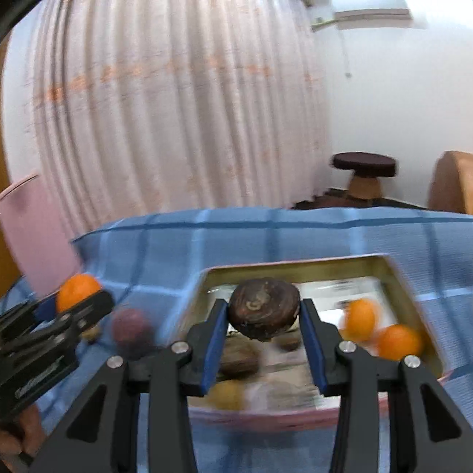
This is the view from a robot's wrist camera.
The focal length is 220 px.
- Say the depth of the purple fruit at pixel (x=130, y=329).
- 17.1 cm.
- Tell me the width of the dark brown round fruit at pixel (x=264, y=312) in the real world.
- 3.6 cm.
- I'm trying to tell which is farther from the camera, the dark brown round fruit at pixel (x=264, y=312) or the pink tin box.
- The pink tin box.
